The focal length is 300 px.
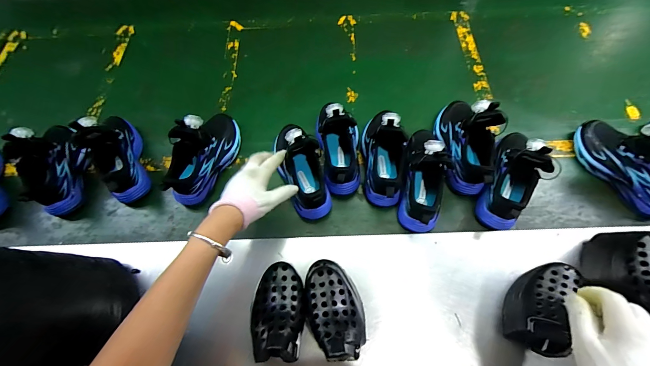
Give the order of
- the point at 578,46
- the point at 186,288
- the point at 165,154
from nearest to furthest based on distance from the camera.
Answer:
1. the point at 186,288
2. the point at 165,154
3. the point at 578,46

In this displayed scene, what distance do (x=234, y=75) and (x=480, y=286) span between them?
2.248 ft

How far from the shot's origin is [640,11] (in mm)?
766

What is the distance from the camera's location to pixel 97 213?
0.576 m

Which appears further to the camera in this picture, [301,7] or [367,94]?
[301,7]

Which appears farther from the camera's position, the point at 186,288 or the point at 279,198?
the point at 279,198

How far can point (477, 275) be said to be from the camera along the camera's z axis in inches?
19.43

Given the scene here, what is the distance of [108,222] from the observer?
56.4 cm

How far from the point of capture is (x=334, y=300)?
425mm

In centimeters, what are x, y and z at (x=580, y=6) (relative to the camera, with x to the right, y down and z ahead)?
(67.0, -46.4, 78.5)

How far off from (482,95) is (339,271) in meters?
0.517

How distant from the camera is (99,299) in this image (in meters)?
0.418

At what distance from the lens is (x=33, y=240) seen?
53.3 centimetres

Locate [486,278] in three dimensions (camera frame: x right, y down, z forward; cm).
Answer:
(26.4, 15.6, 48.9)

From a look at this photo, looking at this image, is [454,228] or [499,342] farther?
[454,228]

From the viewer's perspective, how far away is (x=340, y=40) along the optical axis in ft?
2.516

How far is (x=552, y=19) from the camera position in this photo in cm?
78.1

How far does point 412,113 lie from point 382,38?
0.805 ft

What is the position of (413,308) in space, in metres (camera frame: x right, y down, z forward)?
(0.161, 0.229, 0.546)

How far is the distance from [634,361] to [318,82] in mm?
663

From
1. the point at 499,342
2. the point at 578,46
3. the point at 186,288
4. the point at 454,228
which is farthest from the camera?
the point at 578,46

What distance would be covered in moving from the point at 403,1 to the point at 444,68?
0.874 ft

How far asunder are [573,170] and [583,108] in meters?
0.174
